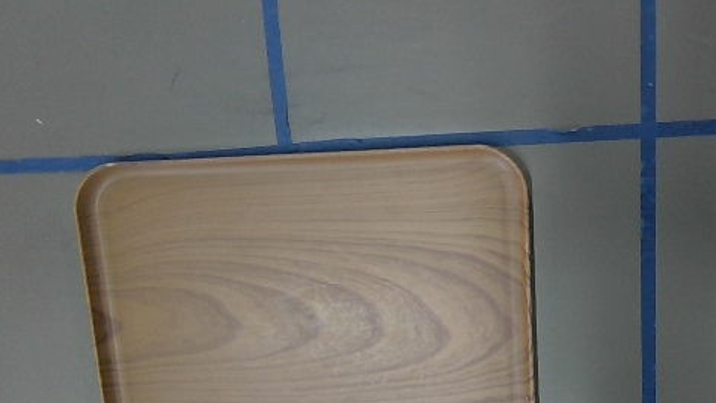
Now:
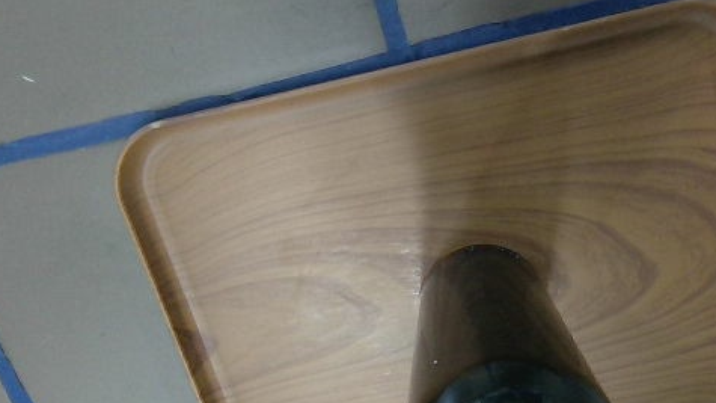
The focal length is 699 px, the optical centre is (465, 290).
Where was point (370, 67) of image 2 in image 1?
[263, 152]
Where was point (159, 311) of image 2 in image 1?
[86, 295]
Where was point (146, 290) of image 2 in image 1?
[81, 278]
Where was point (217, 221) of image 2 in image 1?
[140, 238]
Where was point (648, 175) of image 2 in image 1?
[449, 263]
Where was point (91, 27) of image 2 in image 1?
[86, 95]
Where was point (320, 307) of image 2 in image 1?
[200, 314]
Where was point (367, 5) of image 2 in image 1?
[267, 112]
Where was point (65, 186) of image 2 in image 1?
[44, 195]
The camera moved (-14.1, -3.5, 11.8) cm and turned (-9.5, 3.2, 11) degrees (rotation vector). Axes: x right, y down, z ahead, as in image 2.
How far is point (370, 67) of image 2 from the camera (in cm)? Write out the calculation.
Same point in image 1: (263, 152)
Lens distortion: small
Corrected for the turn = (263, 152) rotated by (9.5, -3.2, -11) degrees = (174, 72)
Shift in x = 174 − 370 = -196 px
Pixels from centre = 174 − 465 = -291 px
Depth = (focal length × move right − pixels from centre × move ahead) ÷ shift = (699 × (-14.1) − (-291) × 11.8) ÷ (-196) = (-9855.9 − (-3433.8)) ÷ (-196) = -6422.1 ÷ (-196) = 32.8 cm
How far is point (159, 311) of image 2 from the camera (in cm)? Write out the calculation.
Same point in image 1: (86, 295)
Lens distortion: small
Corrected for the turn = (86, 295) rotated by (9.5, -3.2, -11) degrees = (29, 256)
Shift in x = 29 − 159 = -130 px
Pixels from centre = 29 − 465 = -436 px
Depth = (focal length × move right − pixels from centre × move ahead) ÷ shift = (699 × (-14.1) − (-436) × 11.8) ÷ (-130) = (-9855.9 − (-5144.8)) ÷ (-130) = -4711.1 ÷ (-130) = 36.2 cm
